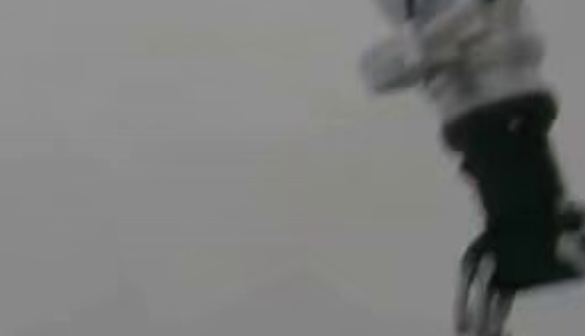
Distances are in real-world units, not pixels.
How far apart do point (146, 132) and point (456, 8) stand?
1.352ft

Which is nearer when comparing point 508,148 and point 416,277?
point 508,148

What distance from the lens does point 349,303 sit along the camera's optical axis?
72.3 cm

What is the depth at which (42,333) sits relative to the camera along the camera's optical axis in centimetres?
62.3

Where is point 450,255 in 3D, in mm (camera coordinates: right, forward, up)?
(174, 771, -100)

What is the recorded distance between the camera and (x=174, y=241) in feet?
2.237

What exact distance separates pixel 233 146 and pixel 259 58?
104mm

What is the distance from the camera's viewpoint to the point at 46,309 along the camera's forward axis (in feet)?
2.065

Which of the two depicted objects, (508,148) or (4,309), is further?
(4,309)

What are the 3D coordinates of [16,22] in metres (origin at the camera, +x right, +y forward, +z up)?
(-0.291, 0.675, 0.154)

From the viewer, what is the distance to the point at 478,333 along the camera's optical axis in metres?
0.425

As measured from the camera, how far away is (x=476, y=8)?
365 millimetres

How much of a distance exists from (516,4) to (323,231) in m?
0.387

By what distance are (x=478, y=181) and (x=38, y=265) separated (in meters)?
0.438

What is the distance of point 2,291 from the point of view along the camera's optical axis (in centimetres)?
62.2

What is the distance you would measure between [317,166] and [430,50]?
0.378m

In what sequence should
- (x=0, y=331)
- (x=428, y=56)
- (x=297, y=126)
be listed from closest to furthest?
(x=428, y=56)
(x=0, y=331)
(x=297, y=126)

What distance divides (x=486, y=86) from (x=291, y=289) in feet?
1.217

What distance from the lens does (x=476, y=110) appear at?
1.330 feet

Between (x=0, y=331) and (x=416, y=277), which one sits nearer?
(x=0, y=331)

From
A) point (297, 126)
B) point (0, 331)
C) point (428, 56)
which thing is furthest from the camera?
point (297, 126)

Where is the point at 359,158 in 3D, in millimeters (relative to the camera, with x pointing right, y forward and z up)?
(71, 765, 9)

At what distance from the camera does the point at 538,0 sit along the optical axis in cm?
90.9
